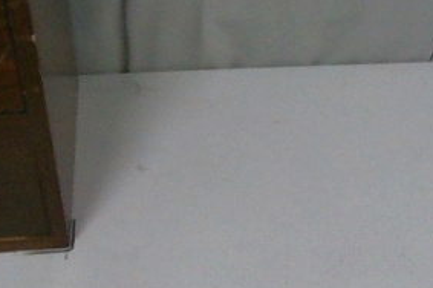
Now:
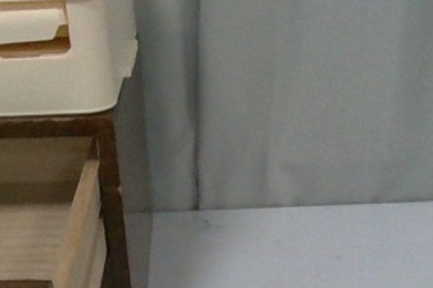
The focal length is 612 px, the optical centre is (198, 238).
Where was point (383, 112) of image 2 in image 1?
out of view
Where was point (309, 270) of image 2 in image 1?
[247, 136]
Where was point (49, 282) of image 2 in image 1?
moved
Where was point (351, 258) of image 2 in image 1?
[290, 123]
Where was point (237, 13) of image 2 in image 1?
out of view
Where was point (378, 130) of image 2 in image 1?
out of view
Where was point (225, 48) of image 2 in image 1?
out of view
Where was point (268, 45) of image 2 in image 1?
out of view
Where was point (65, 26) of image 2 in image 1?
out of view
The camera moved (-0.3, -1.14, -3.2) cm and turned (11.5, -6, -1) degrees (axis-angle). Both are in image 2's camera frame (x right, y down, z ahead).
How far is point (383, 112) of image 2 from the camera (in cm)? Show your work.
Match in image 1: out of view, so can't triangulate
Estimated depth ≈ 64.5 cm
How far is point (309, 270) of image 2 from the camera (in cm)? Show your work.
Match in image 1: (247, 136)
Lens distortion: small
Corrected for the turn = (247, 136) rotated by (-11.5, 6, 1) degrees = (312, 261)
Shift in y = 261 − 270 = -9 px, too small to triangulate
Estimated depth ≈ 63.9 cm
